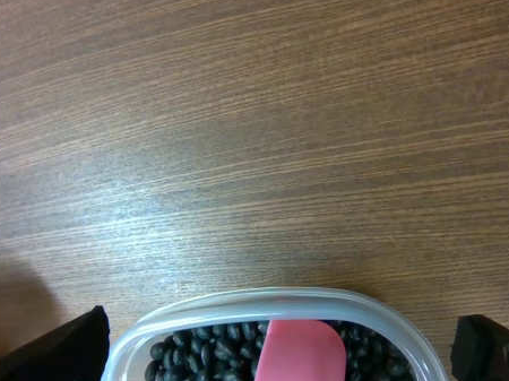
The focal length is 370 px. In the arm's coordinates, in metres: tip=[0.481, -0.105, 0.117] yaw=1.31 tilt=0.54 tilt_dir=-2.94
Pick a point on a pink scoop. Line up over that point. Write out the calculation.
Pink scoop: at (302, 363)
Going straight down, the gripper lands at: (324, 288)
Offset right in the image ≈ -0.008 m
Offset up in the image ≈ -0.029 m
Image right, in the arm's axes = (cos(yaw), sin(yaw)) = (cos(1.31), sin(1.31)) = (0.258, 0.966)
Image up, in the arm's axes = (-sin(yaw), cos(yaw)) = (-0.966, 0.258)
Move = offset right × image right + offset up × image up = -0.008 × (0.258, 0.966) + (-0.029) × (-0.966, 0.258) = (0.026, -0.015) m
Target = tip + move = (0.481, -0.105) + (0.026, -0.015) = (0.507, -0.120) m
Distance to move = √(0.026² + (-0.015)²) = 0.030 m
Already lined up (within 0.02 m)? 0.030 ≥ 0.02, so no
